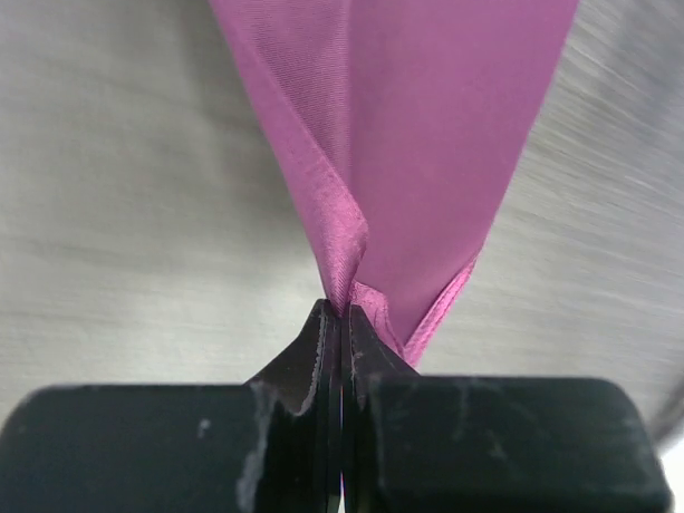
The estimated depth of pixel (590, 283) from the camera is 31.1 cm.
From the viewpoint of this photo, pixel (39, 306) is 17.2 cm away.
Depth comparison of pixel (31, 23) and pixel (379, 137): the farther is pixel (379, 137).
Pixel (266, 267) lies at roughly 20.6 cm from the camera.
